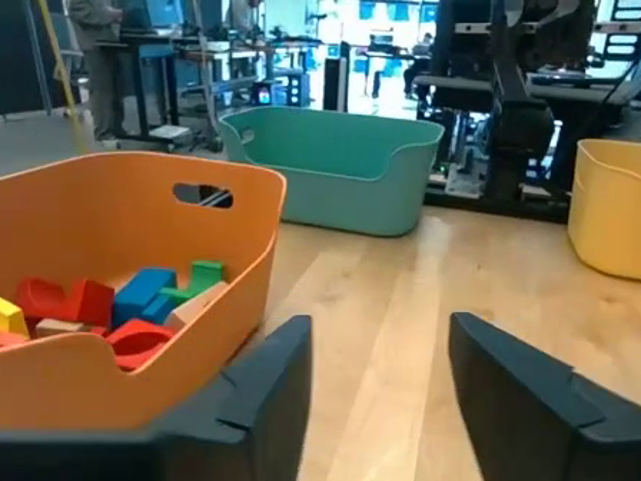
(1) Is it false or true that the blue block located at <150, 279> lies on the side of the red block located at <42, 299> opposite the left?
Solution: true
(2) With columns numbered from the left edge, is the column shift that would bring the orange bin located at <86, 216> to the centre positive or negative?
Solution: positive
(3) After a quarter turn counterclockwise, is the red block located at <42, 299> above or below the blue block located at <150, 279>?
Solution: below
